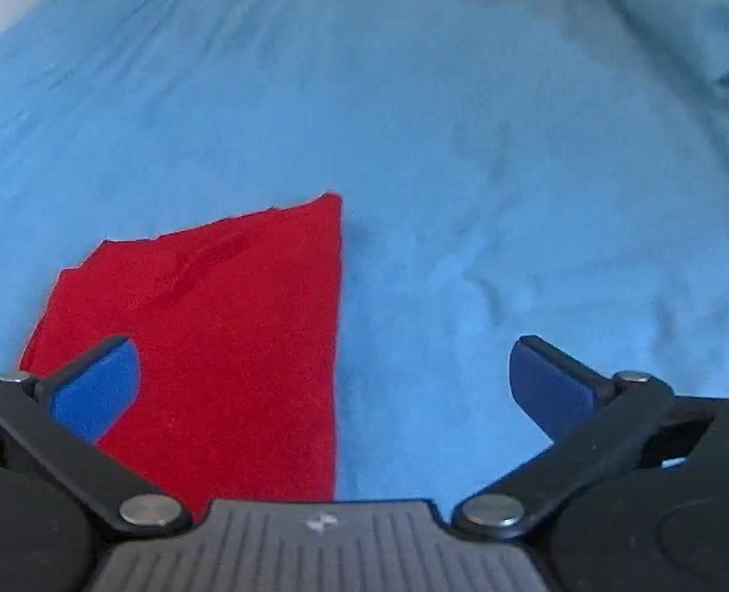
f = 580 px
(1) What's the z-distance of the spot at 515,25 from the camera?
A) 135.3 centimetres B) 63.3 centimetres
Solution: B)
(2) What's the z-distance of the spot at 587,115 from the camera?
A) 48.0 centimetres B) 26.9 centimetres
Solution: A)
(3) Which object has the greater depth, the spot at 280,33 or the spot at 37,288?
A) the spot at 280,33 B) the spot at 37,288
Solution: A)
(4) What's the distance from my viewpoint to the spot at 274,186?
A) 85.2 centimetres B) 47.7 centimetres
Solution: B)
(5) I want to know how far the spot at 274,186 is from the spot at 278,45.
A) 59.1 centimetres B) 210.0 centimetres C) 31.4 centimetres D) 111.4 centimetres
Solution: C)
